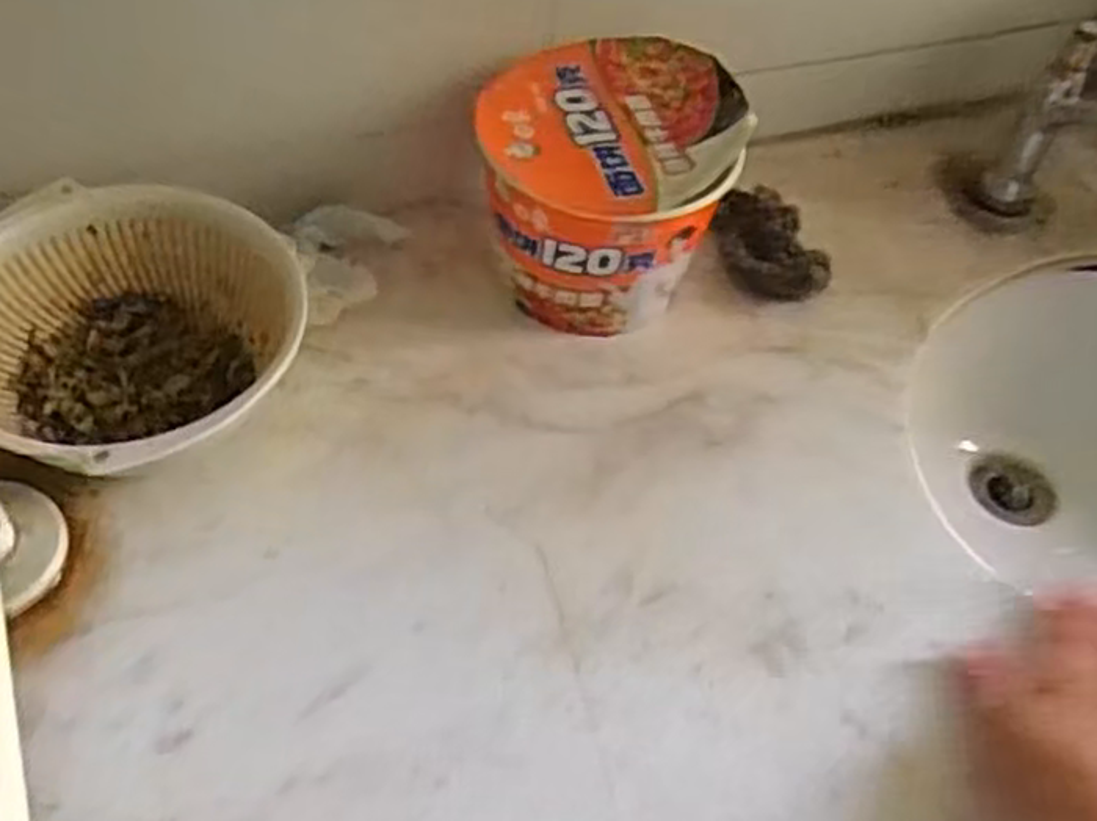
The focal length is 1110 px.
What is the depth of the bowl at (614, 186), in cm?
65.1
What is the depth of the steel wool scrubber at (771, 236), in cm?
70.1
